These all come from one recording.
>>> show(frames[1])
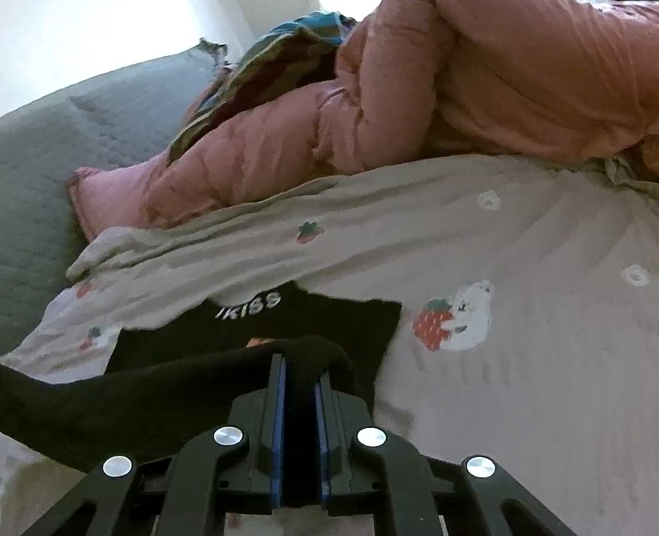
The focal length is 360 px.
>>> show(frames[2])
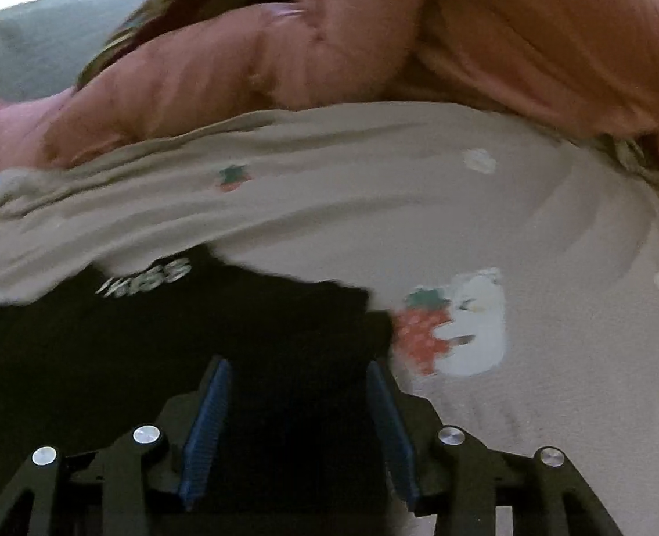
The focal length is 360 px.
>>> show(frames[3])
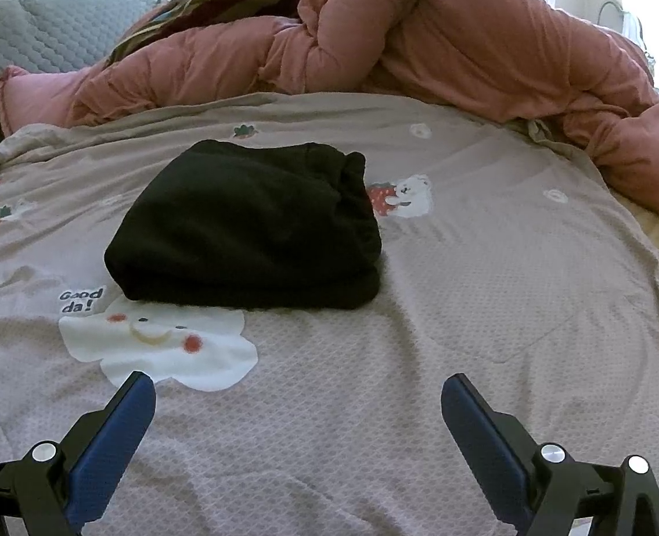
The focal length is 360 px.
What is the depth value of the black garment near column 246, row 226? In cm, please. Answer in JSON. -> {"value_cm": 25}
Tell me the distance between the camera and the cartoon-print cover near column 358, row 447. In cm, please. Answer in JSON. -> {"value_cm": 16}
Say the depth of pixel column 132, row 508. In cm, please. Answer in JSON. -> {"value_cm": 12}
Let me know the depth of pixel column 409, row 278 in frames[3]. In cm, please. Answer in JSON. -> {"value_cm": 27}
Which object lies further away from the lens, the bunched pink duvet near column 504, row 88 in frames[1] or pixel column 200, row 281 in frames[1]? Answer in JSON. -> {"value": "pixel column 200, row 281 in frames[1]"}
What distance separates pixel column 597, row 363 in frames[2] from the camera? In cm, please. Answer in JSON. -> {"value_cm": 18}
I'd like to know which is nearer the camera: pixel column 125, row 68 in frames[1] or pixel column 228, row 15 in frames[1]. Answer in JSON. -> {"value": "pixel column 125, row 68 in frames[1]"}
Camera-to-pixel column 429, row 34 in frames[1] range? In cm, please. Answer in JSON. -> {"value_cm": 44}
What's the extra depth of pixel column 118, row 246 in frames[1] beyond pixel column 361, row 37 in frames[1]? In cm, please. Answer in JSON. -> {"value_cm": 22}
